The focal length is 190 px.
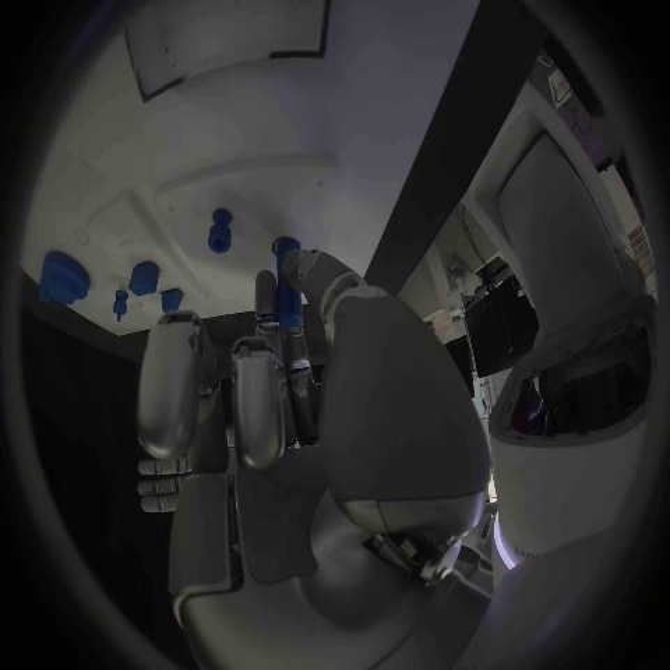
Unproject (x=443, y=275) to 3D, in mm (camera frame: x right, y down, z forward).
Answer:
(709, -296, 1041)

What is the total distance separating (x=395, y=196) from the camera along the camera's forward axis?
0.117 meters

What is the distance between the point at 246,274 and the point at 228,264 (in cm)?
1.9

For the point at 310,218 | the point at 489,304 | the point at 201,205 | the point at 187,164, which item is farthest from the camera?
the point at 489,304

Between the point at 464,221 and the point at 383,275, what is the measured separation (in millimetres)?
975

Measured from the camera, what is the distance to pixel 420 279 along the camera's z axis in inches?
46.86

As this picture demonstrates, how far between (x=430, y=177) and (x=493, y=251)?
91.7cm

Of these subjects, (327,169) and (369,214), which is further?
(369,214)

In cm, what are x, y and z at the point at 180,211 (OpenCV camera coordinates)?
(-9.1, -6.0, 8.3)

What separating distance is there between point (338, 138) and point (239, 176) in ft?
0.179

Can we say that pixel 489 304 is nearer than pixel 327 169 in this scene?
No

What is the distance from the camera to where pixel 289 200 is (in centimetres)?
10.2

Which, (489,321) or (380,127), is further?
(489,321)

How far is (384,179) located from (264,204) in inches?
3.04

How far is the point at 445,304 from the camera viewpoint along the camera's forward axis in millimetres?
1049

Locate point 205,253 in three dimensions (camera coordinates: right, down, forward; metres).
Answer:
(-0.094, -0.049, 0.118)

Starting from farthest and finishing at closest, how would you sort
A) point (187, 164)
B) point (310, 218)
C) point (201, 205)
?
point (310, 218) > point (201, 205) > point (187, 164)

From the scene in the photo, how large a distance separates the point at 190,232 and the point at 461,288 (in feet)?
3.797

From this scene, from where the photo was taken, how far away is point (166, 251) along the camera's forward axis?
10.3cm

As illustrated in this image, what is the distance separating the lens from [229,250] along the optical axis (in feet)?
0.408

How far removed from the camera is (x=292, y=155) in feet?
0.263

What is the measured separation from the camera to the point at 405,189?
0.113 m

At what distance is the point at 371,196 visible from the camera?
114 millimetres
